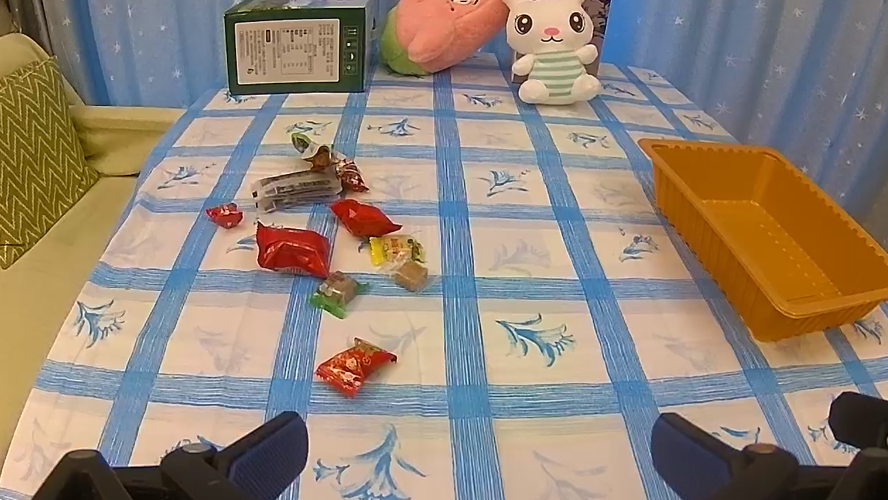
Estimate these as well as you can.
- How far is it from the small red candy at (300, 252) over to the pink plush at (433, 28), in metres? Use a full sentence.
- A straight line from the small red candy at (300, 252) to the pink plush at (433, 28) would be 0.463 metres long.
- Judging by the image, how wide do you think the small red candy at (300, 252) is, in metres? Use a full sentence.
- The width of the small red candy at (300, 252) is 0.035 metres.
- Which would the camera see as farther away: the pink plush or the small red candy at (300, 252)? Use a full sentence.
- Depth comparison of the pink plush and the small red candy at (300, 252): the farther is the pink plush.
